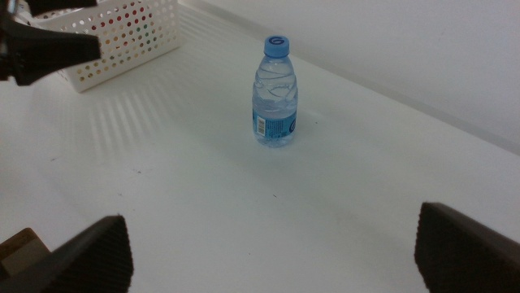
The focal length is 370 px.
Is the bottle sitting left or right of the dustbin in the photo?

Right

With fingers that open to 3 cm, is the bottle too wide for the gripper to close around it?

Yes

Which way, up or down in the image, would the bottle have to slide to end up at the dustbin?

Up

